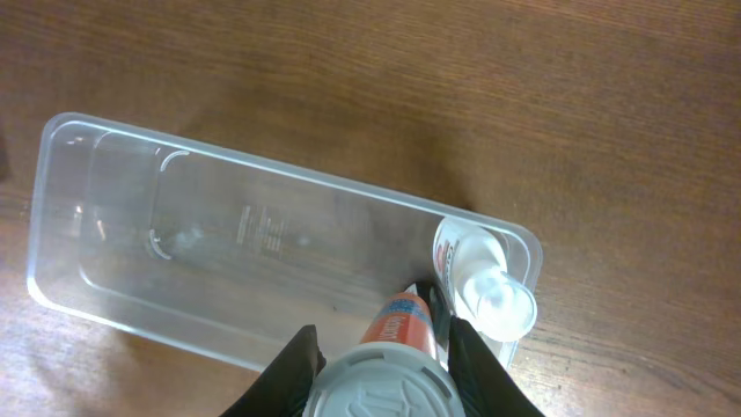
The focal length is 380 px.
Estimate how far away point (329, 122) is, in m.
0.32
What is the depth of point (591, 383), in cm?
32.6
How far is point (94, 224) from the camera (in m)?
0.35
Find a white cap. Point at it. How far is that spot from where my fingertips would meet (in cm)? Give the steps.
Where the fingertips would meet: pixel (366, 345), depth ≈ 9.5 cm
White cap: pixel (387, 381), depth ≈ 7.3 cm
Ahead = object depth - fingertip depth = 7.3 - 9.5 = -2.2 cm
Right of the fingertips ≈ 0.4 cm
Down from the fingertips ≈ -0.1 cm
Straight-line distance = √(ahead² + right² + down²) = √((-2.2)² + 0.4² + (-0.1)²) = 2.2 cm
